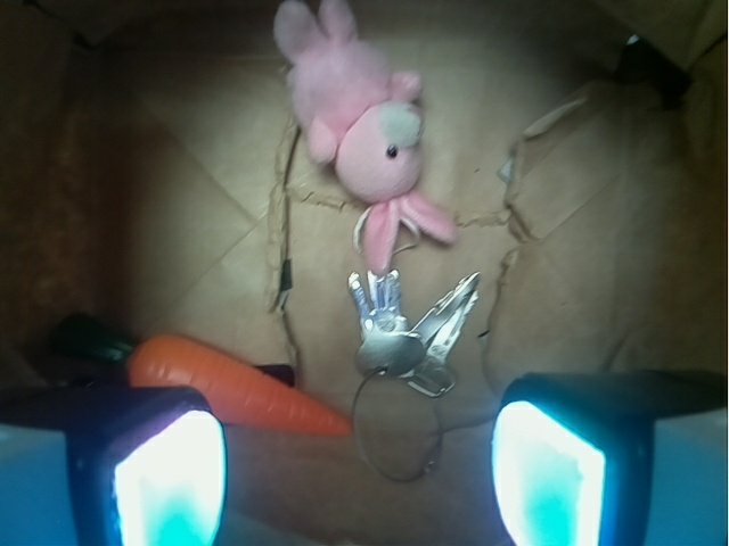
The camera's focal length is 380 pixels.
Query: distance the pink plush bunny located at x=362, y=131 and the flat shiny silver keys located at x=404, y=325
Result: Approximately 88 mm.
Query: Give me the depth of the surface at x=383, y=321.
Result: Approximately 175 mm.
Query: How far away does the pink plush bunny located at x=362, y=131 sit from the point where this was shot?
Result: Approximately 137 mm.
Query: If I drew a straight line from the surface at x=170, y=179 to the surface at x=222, y=394, how long would it be?
Result: Approximately 97 mm.
Query: Report the depth value at the surface at x=41, y=64.
Result: Approximately 128 mm.
Query: From where this photo was taken, how far away is the flat shiny silver keys located at x=404, y=325?
Result: Approximately 176 mm.
Query: How far does the surface at x=131, y=87 lie from the point of view of this shot?
Result: Approximately 160 mm.
Query: Taking depth into account, what's the distance between the surface at x=681, y=271 and the surface at x=41, y=64?
Result: Approximately 272 mm.
